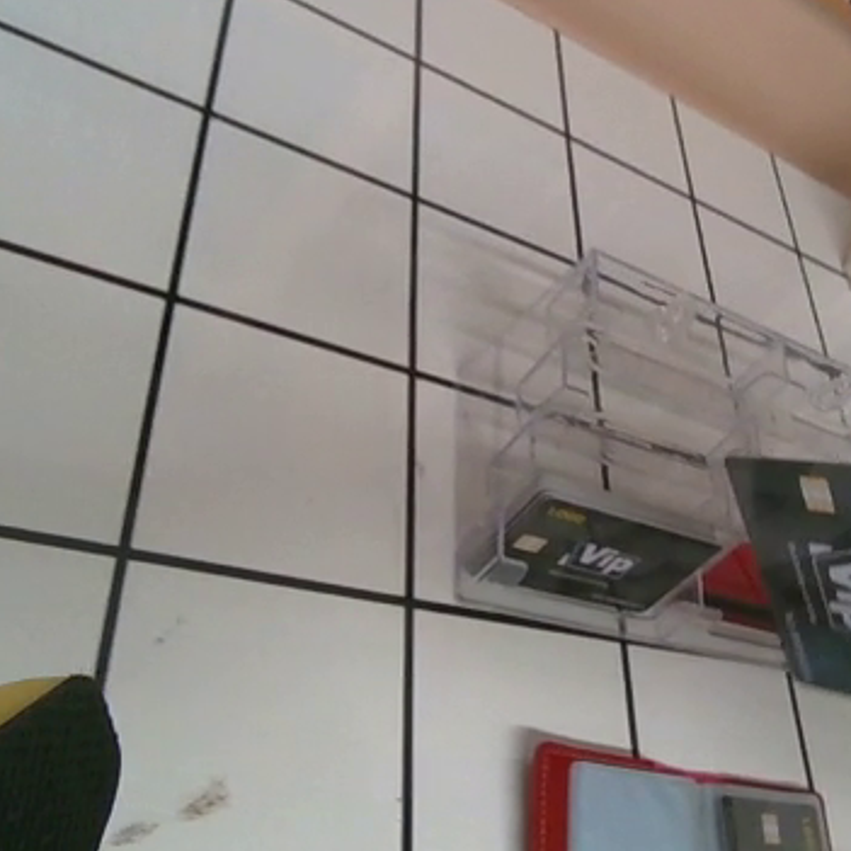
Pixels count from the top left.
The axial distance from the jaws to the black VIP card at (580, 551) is 0.228 metres.
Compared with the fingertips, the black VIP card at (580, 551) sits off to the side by 0.004 metres right.
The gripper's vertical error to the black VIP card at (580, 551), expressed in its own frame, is 0.149 metres down.
